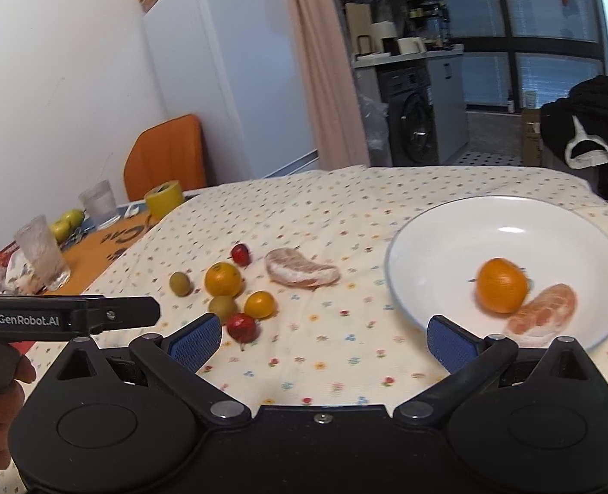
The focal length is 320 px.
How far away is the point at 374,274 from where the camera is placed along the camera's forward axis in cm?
29.2

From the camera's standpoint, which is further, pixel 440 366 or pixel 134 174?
pixel 134 174

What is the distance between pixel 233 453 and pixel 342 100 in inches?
52.92

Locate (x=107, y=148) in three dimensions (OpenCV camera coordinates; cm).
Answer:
(-85.2, -41.6, 114.9)

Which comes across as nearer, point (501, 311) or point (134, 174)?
point (501, 311)

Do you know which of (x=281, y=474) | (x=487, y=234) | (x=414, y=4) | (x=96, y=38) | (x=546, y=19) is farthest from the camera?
(x=414, y=4)

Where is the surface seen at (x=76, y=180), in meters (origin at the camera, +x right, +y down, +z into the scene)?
(-0.955, -0.268, 1.074)

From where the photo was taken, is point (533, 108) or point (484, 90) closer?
point (533, 108)

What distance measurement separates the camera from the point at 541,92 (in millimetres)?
1794

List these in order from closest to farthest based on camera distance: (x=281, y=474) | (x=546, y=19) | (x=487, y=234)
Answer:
(x=281, y=474) → (x=487, y=234) → (x=546, y=19)

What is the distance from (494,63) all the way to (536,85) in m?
0.39

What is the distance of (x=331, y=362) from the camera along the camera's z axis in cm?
22.3

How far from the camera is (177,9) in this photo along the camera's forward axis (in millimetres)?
870

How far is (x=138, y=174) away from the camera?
48.46 inches

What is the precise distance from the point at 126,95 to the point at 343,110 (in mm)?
952

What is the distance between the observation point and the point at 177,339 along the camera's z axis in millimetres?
97

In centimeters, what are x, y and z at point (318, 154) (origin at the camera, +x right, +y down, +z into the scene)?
(5.5, -38.0, 128.2)

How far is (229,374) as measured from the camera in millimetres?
232

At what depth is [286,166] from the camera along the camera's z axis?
3.891 feet

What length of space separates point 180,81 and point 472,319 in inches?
50.37

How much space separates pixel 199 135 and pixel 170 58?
382 mm

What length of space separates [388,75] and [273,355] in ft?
5.36

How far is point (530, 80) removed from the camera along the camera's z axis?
1814mm
